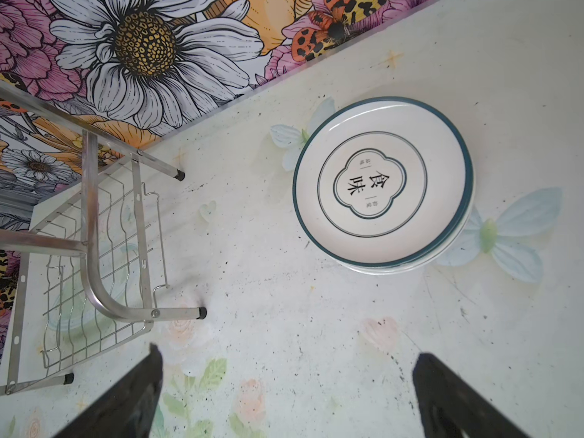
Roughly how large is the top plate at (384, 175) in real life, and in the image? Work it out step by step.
Actual span: about 18.0 cm
Edge pixels: (361, 101), (403, 263)
Apparent span = sqrt((403 - 361)^2 + (263 - 101)^2) = 167 px
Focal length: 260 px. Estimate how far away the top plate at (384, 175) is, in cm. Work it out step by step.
Depth = focal length * actual span / apparent span = 260 * 18.0 / 167 = 28.0 cm
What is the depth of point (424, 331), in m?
0.25
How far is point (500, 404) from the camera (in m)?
0.22
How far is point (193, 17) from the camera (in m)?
0.35
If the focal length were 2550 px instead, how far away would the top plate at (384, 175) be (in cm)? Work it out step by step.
Depth = focal length * actual span / apparent span = 2550 * 18.0 / 167 = 274.9 cm
